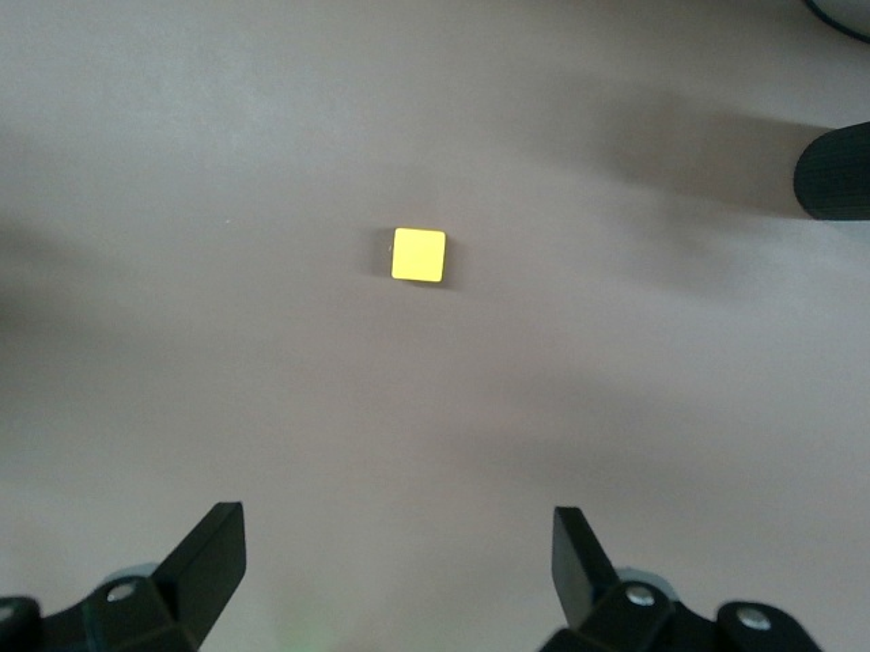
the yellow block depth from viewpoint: 52 cm
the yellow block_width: 5 cm
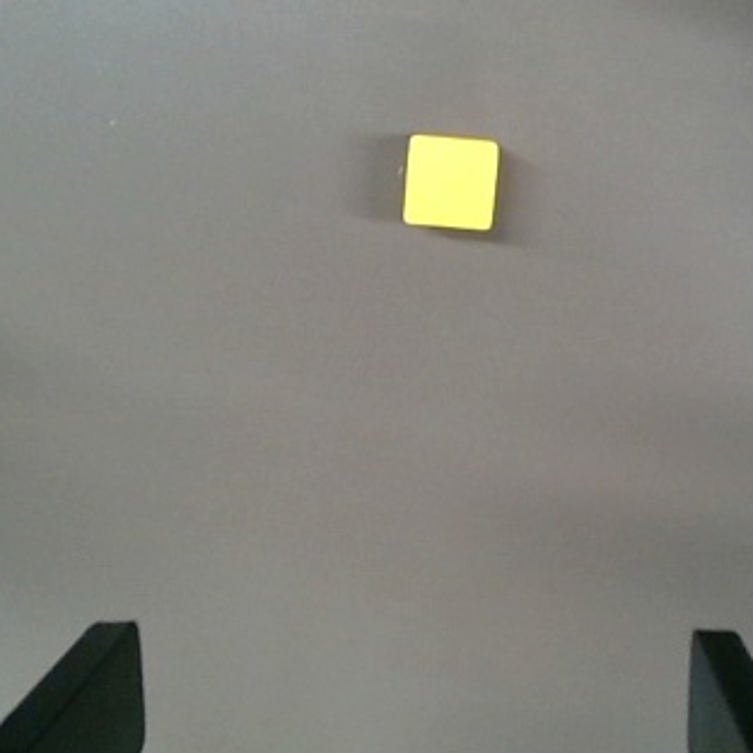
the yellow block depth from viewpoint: 52 cm
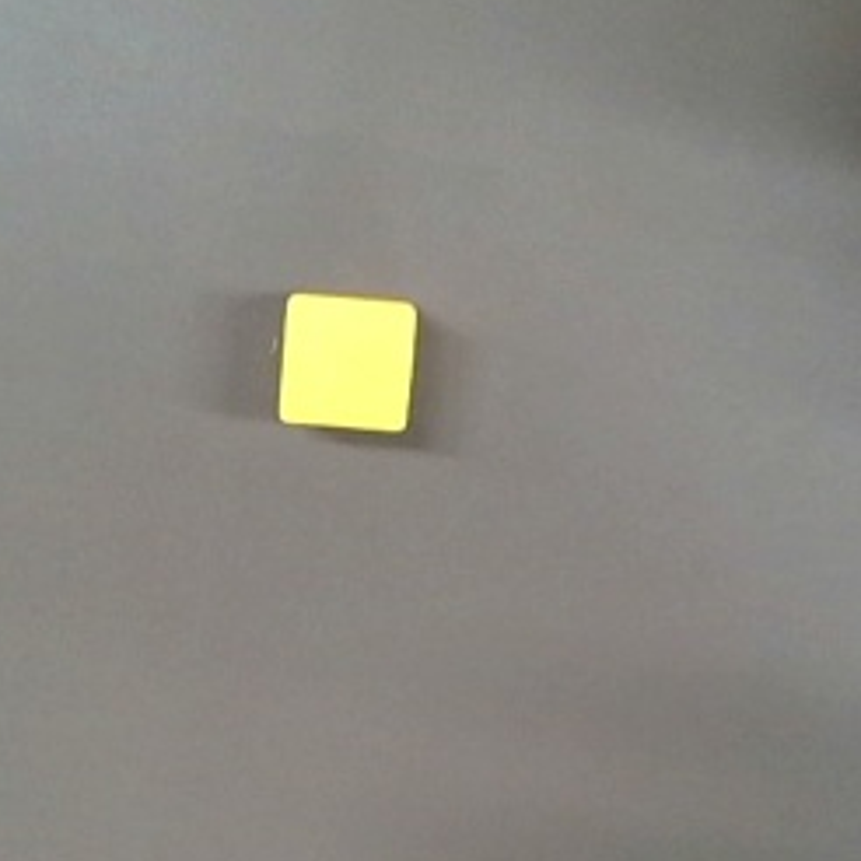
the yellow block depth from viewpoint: 52 cm
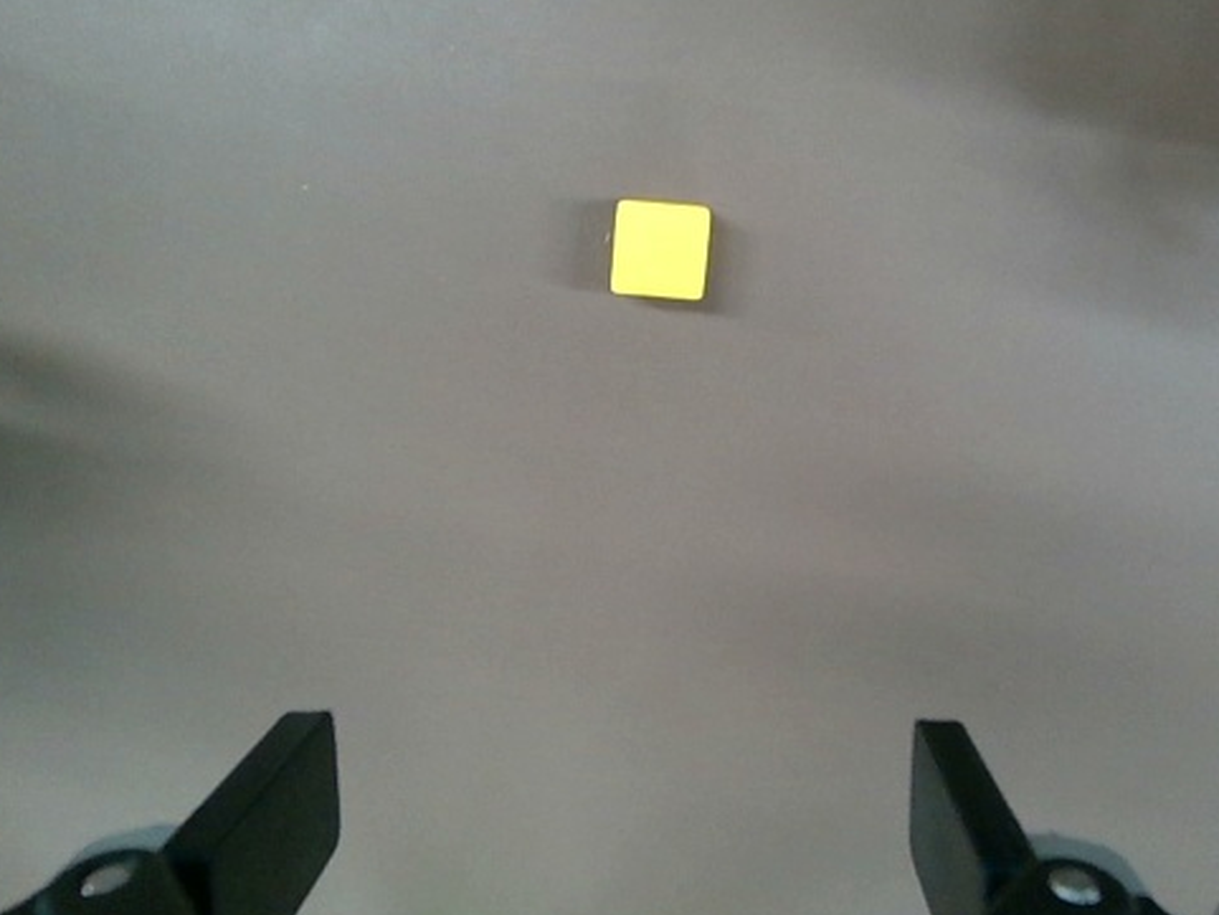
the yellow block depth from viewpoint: 52 cm
